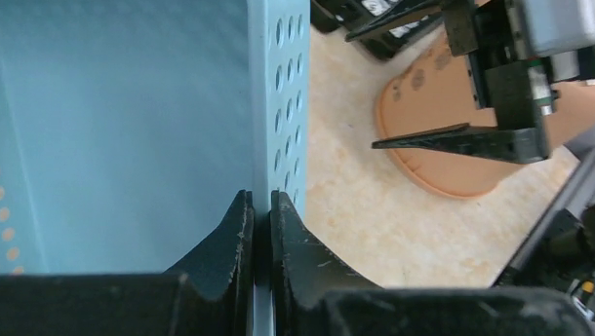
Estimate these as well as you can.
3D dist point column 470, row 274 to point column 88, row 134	55.9 cm
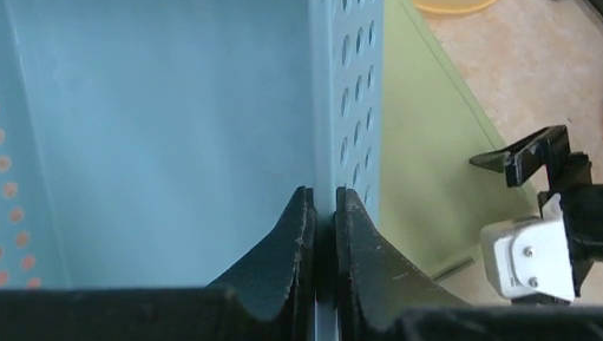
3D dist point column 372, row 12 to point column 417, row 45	42.4 cm
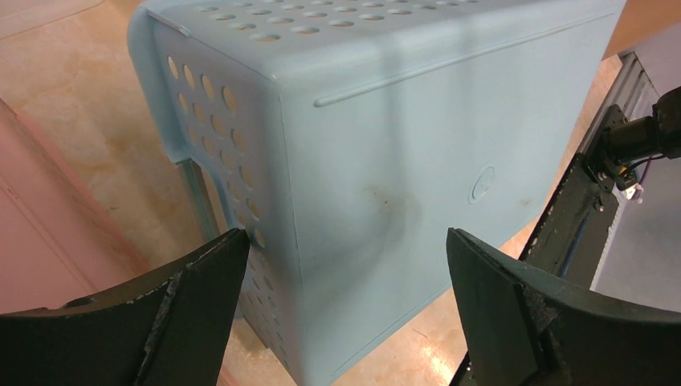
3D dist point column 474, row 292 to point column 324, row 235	5.9 cm
